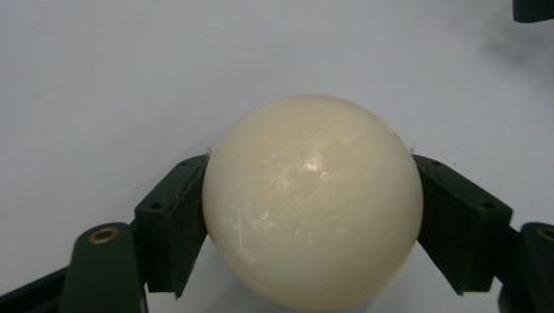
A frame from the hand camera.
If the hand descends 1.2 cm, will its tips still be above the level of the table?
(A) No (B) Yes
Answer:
B
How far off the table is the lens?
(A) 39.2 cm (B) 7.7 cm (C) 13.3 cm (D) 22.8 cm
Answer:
C
